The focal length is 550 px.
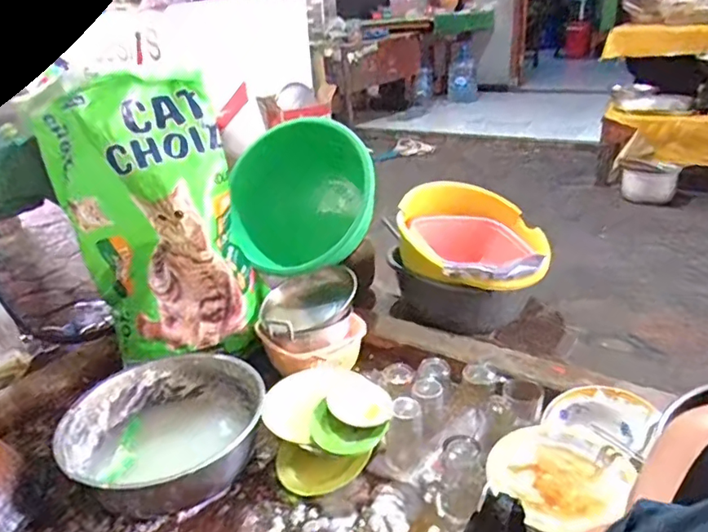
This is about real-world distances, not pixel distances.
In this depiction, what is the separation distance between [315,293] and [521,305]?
25.37 inches

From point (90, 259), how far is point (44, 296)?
0.839 meters

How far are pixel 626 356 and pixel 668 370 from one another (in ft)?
0.363

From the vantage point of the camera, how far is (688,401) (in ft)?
3.283

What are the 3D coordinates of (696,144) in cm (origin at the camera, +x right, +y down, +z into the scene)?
(145.6, -51.9, 232.5)

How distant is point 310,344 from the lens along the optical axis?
1.200 m

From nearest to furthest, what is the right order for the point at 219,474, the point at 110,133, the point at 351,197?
the point at 219,474, the point at 110,133, the point at 351,197

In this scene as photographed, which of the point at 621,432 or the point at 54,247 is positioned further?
the point at 54,247

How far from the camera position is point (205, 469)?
983 millimetres

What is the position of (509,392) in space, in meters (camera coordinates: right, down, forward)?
(0.303, 0.247, 1.066)

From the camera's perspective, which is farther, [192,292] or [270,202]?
[270,202]

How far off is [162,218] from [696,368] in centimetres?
134.1

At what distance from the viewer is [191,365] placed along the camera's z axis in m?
1.199

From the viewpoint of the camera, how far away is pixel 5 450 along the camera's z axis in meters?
0.936

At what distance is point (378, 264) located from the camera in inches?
67.79

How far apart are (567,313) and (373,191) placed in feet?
2.374

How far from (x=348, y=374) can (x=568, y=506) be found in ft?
1.574

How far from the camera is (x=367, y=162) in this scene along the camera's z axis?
1.387 meters

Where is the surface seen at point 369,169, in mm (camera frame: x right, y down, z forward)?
(39, -248, 1400)

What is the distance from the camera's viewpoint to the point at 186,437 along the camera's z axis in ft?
3.652

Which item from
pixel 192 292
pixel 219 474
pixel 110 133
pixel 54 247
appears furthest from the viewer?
pixel 54 247

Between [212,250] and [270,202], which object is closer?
[212,250]

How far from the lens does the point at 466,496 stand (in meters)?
0.969
